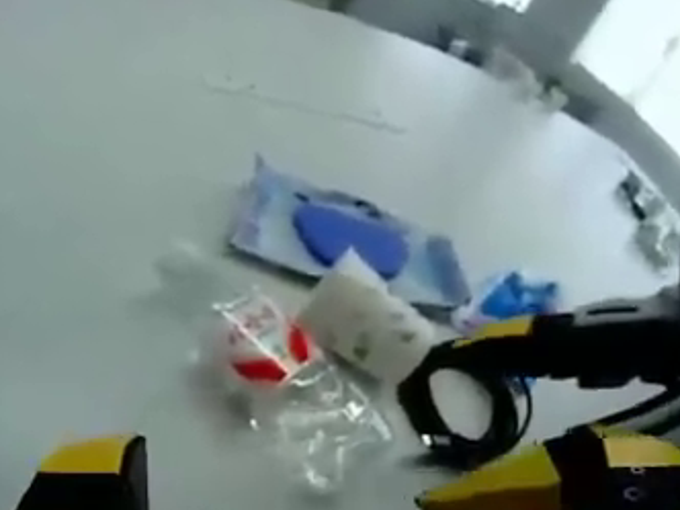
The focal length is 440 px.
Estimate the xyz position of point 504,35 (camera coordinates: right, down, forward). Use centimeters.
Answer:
(98.1, -131.7, 223.6)

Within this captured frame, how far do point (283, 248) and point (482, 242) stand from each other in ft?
0.87

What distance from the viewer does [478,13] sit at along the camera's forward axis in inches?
90.71

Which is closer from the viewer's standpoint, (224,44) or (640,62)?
(224,44)

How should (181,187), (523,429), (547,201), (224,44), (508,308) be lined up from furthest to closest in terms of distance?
(547,201) → (224,44) → (508,308) → (181,187) → (523,429)

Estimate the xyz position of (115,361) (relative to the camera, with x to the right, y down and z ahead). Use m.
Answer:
(-0.137, 0.065, 0.234)

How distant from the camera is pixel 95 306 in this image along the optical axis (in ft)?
0.82

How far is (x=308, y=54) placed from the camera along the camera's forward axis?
71.2 centimetres

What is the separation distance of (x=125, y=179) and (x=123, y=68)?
0.22 m

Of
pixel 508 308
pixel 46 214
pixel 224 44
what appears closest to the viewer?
pixel 46 214

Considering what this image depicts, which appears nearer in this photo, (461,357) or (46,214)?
(461,357)

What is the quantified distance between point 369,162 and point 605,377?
394 millimetres

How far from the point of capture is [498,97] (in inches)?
43.73

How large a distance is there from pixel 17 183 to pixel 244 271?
211 mm

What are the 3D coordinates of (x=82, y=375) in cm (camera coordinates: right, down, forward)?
(-15.3, 7.1, 21.8)

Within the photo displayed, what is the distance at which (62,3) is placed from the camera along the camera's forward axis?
0.53 metres

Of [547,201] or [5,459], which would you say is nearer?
[5,459]

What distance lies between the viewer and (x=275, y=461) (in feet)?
0.77

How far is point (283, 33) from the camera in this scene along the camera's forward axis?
0.75 meters

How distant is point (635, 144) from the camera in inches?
82.95

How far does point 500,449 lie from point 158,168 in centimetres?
37.0

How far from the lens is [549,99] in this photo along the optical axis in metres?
1.34

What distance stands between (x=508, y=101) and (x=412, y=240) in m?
0.92
